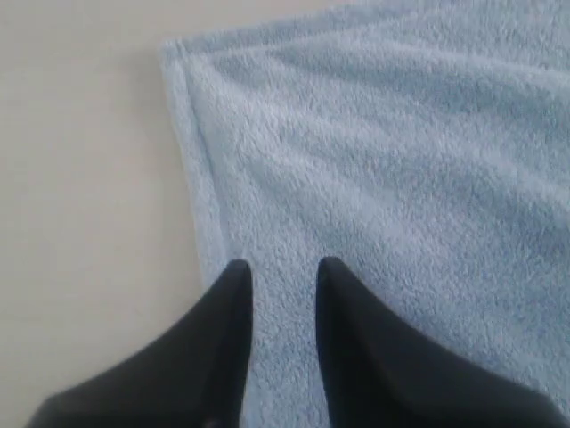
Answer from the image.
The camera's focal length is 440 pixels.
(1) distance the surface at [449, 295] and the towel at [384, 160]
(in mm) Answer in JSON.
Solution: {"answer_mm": 86}
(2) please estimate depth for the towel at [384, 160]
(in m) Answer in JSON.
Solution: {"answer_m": 0.269}
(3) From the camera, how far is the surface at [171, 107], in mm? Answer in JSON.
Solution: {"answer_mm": 308}
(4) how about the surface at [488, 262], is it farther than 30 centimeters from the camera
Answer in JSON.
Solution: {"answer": false}
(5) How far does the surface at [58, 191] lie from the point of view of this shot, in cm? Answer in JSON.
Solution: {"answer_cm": 29.9}
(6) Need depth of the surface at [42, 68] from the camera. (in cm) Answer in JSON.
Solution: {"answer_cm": 33.7}
